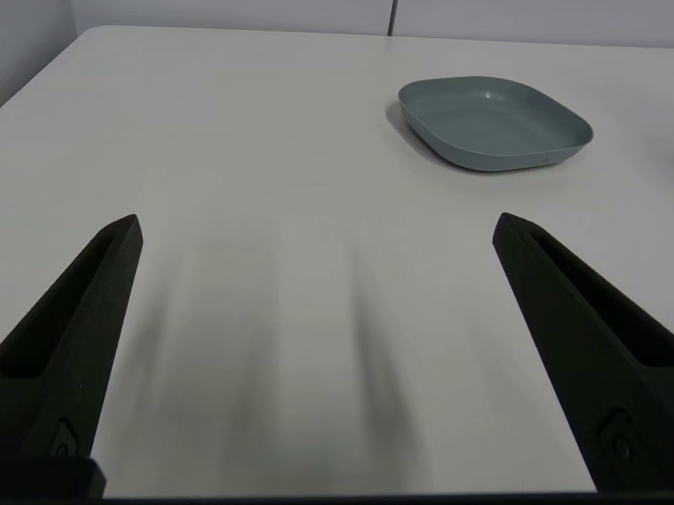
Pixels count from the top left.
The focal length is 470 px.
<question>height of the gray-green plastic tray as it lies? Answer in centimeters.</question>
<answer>It stands 2.1 centimetres high.</answer>
